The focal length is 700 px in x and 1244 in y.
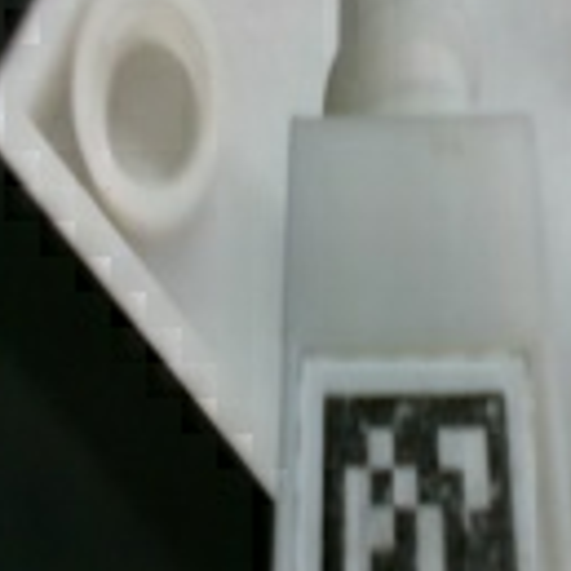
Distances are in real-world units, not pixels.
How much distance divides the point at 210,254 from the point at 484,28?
0.09 meters

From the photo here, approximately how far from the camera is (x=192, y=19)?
0.561ft

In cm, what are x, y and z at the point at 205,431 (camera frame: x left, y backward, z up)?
(2.1, -19.1, -2.2)

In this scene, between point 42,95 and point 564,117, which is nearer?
point 42,95

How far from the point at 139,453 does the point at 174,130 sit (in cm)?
4.9

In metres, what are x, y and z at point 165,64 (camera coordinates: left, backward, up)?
(0.030, -0.183, 0.032)

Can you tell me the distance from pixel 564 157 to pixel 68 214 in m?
0.14

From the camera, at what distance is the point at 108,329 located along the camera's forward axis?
188mm

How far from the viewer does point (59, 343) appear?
0.19m

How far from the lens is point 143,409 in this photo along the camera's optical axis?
7.42 inches

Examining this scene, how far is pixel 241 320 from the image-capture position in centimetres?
19.2

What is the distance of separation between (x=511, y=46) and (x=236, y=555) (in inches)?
4.62

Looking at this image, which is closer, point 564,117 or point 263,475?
point 263,475

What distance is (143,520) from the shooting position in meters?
0.19

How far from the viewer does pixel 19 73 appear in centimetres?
15.9

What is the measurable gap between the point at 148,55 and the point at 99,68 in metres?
0.02

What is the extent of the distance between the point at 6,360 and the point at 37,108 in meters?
0.04

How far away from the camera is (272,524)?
19.3cm

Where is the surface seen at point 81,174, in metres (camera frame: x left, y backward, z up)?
(0.050, -0.182, 0.015)

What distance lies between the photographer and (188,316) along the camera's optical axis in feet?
0.62
